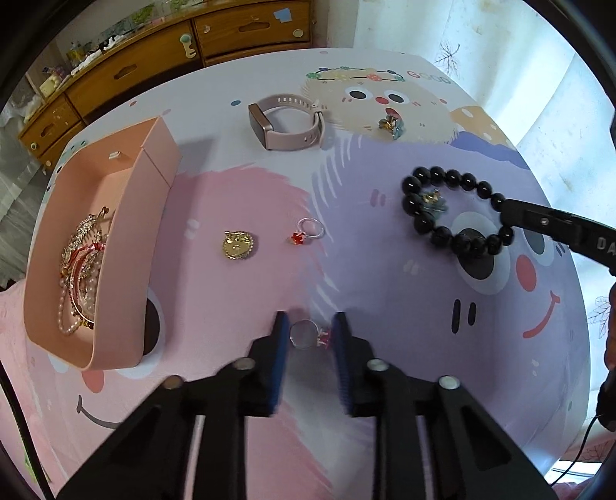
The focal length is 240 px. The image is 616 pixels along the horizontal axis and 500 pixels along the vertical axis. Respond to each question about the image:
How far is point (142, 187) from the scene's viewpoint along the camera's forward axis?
0.405 ft

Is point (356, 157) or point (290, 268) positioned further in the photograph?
point (356, 157)

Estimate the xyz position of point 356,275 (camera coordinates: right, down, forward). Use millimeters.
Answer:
(30, 9, 139)

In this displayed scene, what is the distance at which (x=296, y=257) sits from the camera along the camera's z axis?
0.143 m

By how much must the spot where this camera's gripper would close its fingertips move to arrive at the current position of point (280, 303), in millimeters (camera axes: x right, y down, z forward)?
(-15, -10, 3)

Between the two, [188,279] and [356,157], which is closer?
[188,279]

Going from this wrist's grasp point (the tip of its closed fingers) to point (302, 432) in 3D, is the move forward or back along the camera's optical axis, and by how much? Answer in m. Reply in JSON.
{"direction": "back", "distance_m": 0.022}

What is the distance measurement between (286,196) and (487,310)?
0.542 ft

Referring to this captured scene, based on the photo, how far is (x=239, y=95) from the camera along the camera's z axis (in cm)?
20.3

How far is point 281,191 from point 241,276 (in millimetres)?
64

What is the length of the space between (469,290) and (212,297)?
0.554 ft

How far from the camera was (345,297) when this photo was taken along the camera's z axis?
13.5 cm

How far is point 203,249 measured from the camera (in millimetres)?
144

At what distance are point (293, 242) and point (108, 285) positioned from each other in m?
0.114

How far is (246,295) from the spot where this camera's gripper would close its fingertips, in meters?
0.038

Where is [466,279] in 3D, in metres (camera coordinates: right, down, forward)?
(0.111, 0.013, 0.138)

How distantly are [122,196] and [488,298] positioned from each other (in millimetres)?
250

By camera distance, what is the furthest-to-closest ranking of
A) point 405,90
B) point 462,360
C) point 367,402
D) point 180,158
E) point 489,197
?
point 405,90 → point 180,158 → point 489,197 → point 462,360 → point 367,402

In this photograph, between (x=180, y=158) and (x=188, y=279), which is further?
(x=180, y=158)

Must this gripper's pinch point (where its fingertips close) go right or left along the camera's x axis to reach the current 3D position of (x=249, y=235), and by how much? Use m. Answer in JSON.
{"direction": "left", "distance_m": 0.035}

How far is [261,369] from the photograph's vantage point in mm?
78

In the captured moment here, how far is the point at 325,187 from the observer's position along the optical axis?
16.0 centimetres

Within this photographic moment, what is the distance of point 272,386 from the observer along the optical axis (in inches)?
2.83

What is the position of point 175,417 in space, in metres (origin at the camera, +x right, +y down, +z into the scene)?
(-0.038, 0.046, 0.050)

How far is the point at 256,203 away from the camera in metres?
0.155

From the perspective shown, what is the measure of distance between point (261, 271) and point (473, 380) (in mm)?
159

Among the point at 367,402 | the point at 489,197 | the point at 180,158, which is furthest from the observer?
the point at 180,158
